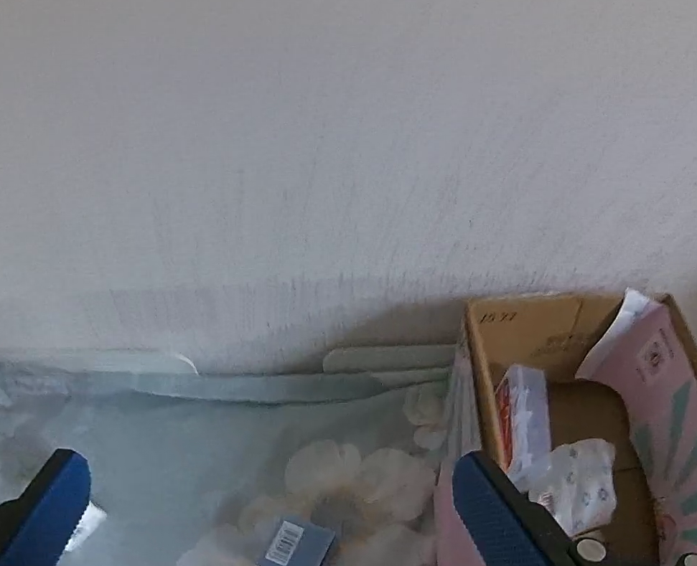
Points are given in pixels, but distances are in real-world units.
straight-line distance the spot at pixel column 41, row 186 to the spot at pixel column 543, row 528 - 32 cm
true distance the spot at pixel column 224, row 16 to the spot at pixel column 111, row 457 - 32 cm
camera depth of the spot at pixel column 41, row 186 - 24 cm
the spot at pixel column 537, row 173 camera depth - 24 cm
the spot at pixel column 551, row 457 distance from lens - 25 cm
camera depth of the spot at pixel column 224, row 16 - 18 cm
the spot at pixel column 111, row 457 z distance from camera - 29 cm
